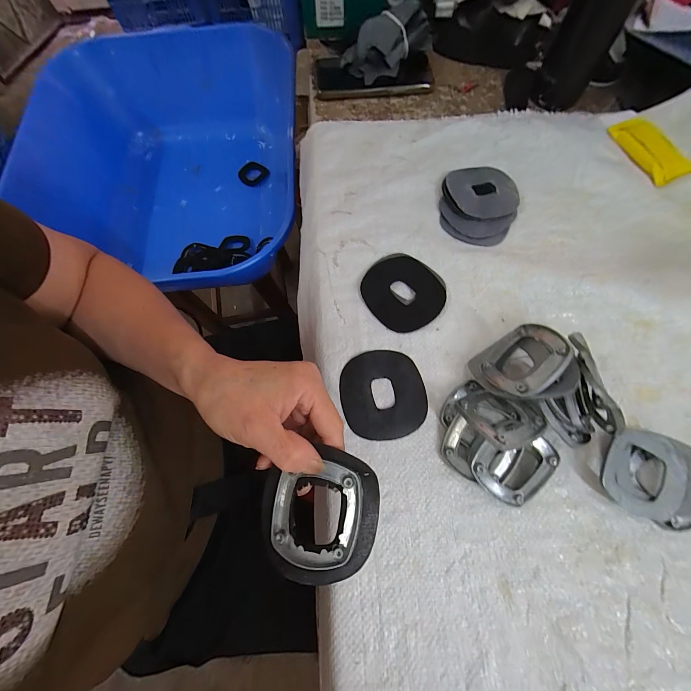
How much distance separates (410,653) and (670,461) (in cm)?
25.1

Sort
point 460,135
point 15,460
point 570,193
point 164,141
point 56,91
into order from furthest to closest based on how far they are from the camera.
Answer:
point 164,141 → point 56,91 → point 460,135 → point 570,193 → point 15,460

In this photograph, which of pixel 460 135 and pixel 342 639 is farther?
pixel 460 135

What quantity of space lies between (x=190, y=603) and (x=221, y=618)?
3.7 cm

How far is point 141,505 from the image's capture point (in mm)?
228

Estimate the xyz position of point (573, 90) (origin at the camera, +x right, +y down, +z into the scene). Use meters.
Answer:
(0.307, -0.343, 0.403)

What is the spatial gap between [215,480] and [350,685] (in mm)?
208

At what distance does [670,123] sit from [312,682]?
129.3 cm

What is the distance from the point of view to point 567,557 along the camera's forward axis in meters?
0.23

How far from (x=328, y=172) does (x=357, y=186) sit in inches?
1.83

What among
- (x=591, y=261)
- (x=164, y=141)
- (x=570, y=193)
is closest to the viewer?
(x=591, y=261)

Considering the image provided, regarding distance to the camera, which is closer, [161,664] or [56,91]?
[161,664]

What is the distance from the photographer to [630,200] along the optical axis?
351mm

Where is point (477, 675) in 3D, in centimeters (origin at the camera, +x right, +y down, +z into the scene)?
(9.3, 23.2, 21.1)

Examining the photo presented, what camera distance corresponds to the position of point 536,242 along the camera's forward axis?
332 millimetres

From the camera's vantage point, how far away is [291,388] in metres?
0.19

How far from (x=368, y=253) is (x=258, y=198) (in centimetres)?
48.5

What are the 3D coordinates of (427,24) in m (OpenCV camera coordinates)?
(0.118, -0.462, 0.432)

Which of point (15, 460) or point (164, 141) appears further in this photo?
point (164, 141)

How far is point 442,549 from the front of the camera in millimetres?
237

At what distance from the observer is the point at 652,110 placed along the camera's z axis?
390 mm

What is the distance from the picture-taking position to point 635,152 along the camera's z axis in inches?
14.51

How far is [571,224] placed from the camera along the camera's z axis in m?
0.34
